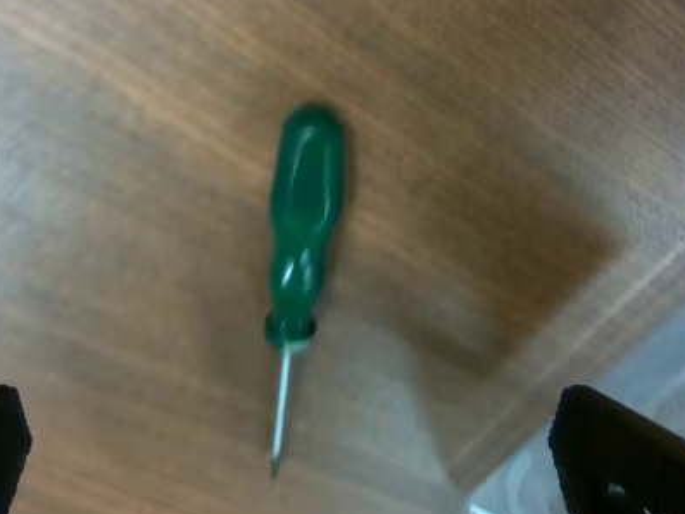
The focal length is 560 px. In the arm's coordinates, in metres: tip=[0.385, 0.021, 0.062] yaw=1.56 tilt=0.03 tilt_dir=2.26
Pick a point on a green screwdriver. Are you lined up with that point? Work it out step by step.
Green screwdriver: pixel (306, 194)
Going straight down, the gripper lands at: (286, 249)
Error right in the image ≈ 0.005 m
Error up in the image ≈ 0.016 m
Image right, in the arm's axes = (cos(yaw), sin(yaw)) = (cos(1.56), sin(1.56)) = (0.011, 1.000)
Image up, in the arm's axes = (-sin(yaw), cos(yaw)) = (-1.000, 0.011)
Move = error right × image right + error up × image up = 0.005 × (0.011, 1.000) + 0.016 × (-1.000, 0.011) = (-0.016, 0.005) m
Goal = tip + move = (0.385, 0.021) + (-0.016, 0.005) = (0.369, 0.026) m
Length of the move = √((-0.016)² + 0.005²) = 0.017 m
Lined up (within 0.02 m)? 0.017 < 0.02, so yes
